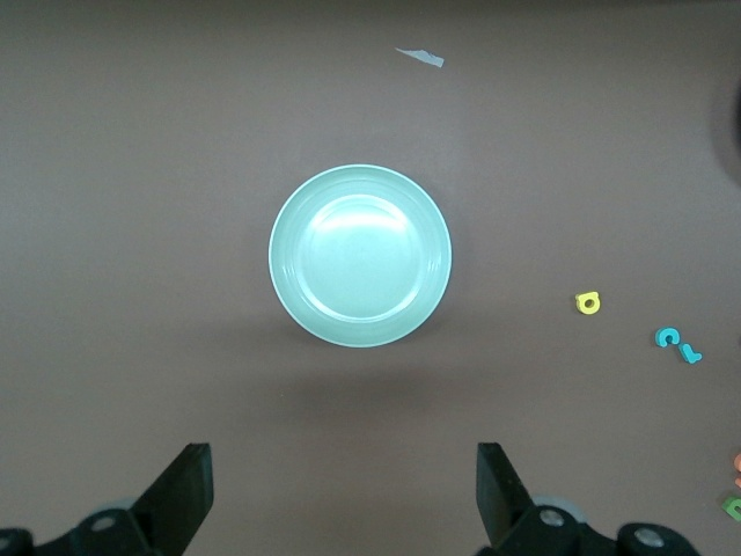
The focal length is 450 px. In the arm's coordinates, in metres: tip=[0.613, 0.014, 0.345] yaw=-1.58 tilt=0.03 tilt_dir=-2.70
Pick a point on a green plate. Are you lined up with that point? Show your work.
Green plate: pixel (361, 260)
Going straight down, the gripper lands at: (361, 303)
Offset right in the image ≈ 0.001 m
Offset up in the image ≈ 0.049 m
Image right, in the arm's axes = (cos(yaw), sin(yaw)) = (cos(-1.58), sin(-1.58)) = (-0.009, -1.000)
Image up, in the arm's axes = (-sin(yaw), cos(yaw)) = (1.000, -0.009)
Move = offset right × image right + offset up × image up = 0.001 × (-0.009, -1.000) + 0.049 × (1.000, -0.009) = (0.049, -0.001) m
Target = tip + move = (0.613, 0.014) + (0.049, -0.001) = (0.662, 0.013) m
Length of the move = √(0.049² + (-0.001)²) = 0.049 m
Lined up (within 0.02 m)? 0.049 ≥ 0.02, so no
